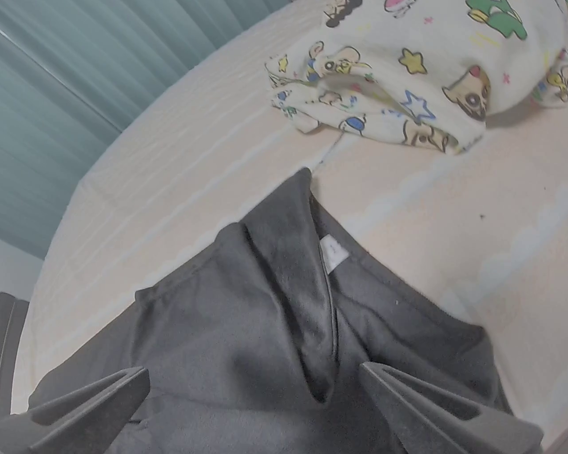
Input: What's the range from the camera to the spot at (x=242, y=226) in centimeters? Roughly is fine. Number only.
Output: 18
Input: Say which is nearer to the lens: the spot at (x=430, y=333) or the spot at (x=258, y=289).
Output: spot at (x=430, y=333)
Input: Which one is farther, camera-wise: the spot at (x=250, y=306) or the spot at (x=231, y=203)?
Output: spot at (x=231, y=203)
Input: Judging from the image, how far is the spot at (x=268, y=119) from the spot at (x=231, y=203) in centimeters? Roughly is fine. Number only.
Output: 13
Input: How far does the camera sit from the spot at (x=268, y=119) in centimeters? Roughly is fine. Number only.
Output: 29
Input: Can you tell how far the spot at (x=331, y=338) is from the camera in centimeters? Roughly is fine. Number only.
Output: 11
